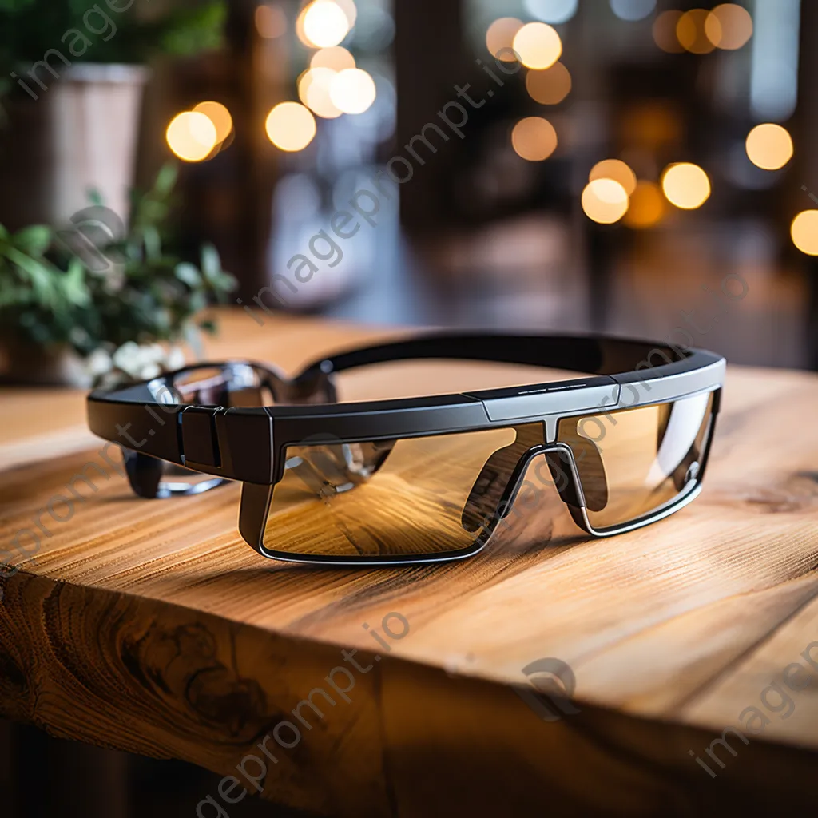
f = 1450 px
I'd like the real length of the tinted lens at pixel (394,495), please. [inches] About 2.7 in, I think.
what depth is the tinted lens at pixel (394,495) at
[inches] Estimated at 14.0 in.
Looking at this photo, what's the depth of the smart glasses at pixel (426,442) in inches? The camera is 12.9 in from the smart glasses at pixel (426,442).
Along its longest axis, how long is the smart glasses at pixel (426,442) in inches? Somewhere around 5.8 in.
